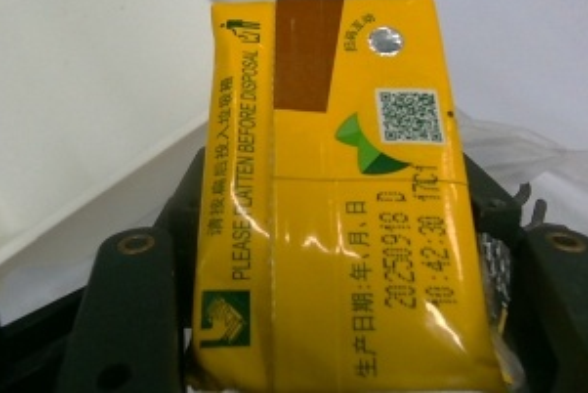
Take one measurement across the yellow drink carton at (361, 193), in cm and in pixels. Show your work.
Actual size ≈ 4.6 cm
Edges: (202, 193), (467, 193)
Size in the image = 467 - 202 = 265 px
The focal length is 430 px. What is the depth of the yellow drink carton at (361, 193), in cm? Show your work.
Depth = focal length × actual size / size in the image = 430 × 4.6 / 265 = 7.5 cm
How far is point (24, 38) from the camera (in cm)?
26.2
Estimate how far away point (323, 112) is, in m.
0.079
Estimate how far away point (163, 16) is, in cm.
26.4
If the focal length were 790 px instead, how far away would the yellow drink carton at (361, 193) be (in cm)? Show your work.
Depth = focal length × actual size / size in the image = 790 × 4.6 / 265 = 13.7 cm
